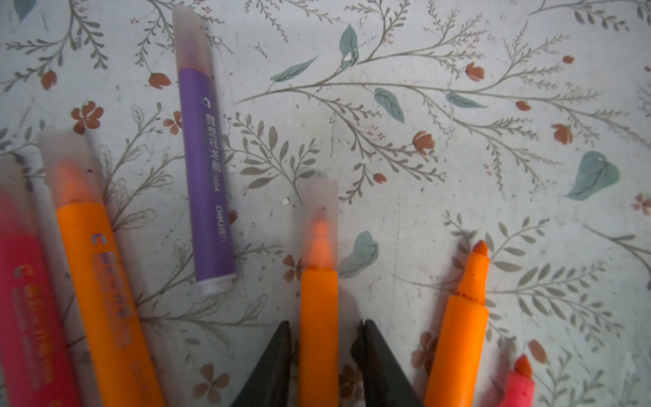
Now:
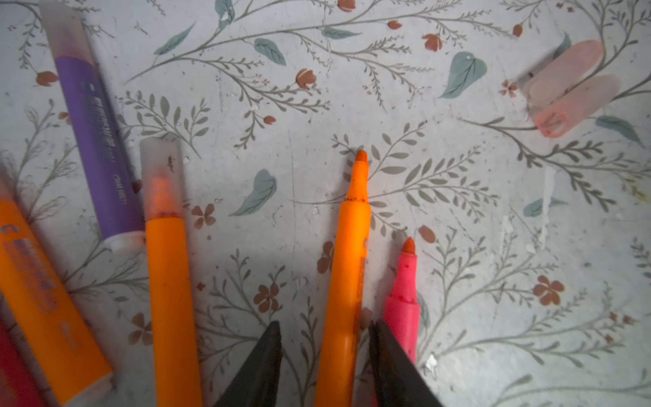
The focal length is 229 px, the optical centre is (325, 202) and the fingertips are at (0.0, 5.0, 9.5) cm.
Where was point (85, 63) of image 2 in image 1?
[205, 76]
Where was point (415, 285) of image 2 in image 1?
out of view
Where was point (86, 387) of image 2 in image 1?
out of view
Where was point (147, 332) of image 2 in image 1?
[214, 388]
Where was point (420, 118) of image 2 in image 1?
[542, 214]
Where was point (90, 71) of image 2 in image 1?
[208, 85]
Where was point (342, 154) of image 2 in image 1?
[453, 234]
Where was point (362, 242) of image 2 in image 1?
[477, 353]
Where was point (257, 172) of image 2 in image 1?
[359, 232]
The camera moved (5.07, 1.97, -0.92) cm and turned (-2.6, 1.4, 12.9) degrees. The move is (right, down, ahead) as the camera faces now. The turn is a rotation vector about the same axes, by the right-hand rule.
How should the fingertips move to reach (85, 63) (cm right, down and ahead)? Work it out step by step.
Same point in image 1: (205, 76)
Lens distortion: small
Corrected for the turn = (205, 76) rotated by (2.6, -1.4, -12.9) degrees = (167, 92)
Disparity in x = 167 - 85 = 82 px
Pixels from centre = 167 - 325 = -158 px
Depth = (focal length · move right - pixels from centre · move ahead) / disparity = (229 · 5.07 - (-158) · (-0.92)) / 82 = (1161.03 - 145.36) / 82 = 1015.67 / 82 = 12.4 cm
Right of the camera ≈ -13.1 cm
Down from the camera ≈ -7.1 cm
Offset = (right, down, depth) - fingertips = (-13.1, -7.1, 12.4) - (0.0, 5.0, 9.5) = (-13.1, -12.1, 2.9) cm
Between the fingers? no
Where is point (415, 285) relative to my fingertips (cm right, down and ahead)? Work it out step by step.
Same point in image 1: out of view, so can't triangulate
Depth ≈ 10.2 cm
Right of the camera ≈ 4.0 cm
Down from the camera ≈ 3.5 cm
Offset = (right, down, depth) - fingertips = (4.0, 3.5, 10.2) - (0.0, 5.0, 9.5) = (4.0, -1.5, 0.7) cm
Between the fingers? maybe
